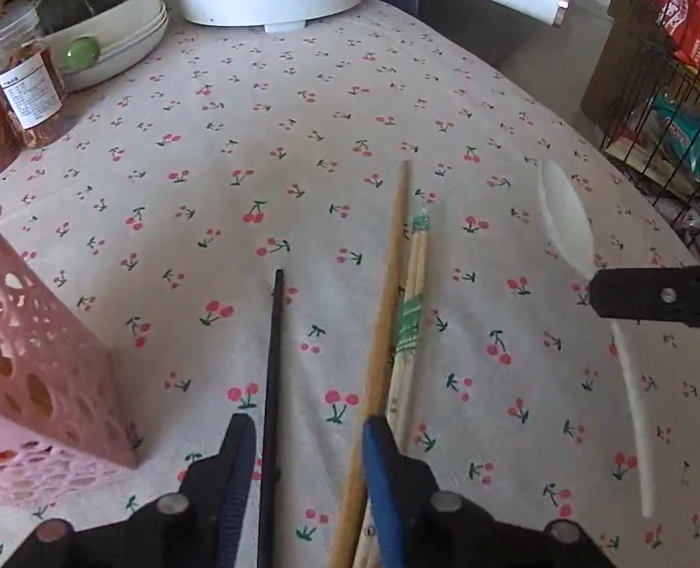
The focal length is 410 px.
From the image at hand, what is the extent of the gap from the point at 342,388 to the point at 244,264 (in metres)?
0.08

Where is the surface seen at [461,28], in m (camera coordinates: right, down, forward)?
(0.217, -0.479, 0.629)

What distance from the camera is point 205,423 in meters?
0.16

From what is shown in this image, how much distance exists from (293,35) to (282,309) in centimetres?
31.1

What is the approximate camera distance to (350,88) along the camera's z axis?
298 millimetres

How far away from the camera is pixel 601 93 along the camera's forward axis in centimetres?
81.9

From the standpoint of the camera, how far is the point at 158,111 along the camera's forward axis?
276 millimetres

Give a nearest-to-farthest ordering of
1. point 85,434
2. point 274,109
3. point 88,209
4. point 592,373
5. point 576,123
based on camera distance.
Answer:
point 85,434
point 592,373
point 88,209
point 274,109
point 576,123

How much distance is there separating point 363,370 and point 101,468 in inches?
4.60

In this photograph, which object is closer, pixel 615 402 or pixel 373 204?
pixel 615 402

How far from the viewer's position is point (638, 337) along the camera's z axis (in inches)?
7.36

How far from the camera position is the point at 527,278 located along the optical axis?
0.21 m

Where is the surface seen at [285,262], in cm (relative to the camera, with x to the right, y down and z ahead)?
(-3.2, -1.1, 20.3)

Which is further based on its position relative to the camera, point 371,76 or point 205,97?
point 371,76

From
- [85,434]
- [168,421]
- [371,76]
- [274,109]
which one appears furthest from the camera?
[371,76]

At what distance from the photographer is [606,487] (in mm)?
143

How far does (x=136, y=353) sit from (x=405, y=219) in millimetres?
157

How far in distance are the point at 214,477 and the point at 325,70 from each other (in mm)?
324

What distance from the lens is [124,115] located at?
274 mm

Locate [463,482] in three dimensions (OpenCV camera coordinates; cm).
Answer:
(4.9, 8.0, 14.8)

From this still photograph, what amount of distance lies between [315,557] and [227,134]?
0.26 metres

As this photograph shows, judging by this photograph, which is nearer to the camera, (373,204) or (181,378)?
(181,378)

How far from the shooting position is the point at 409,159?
0.827 feet
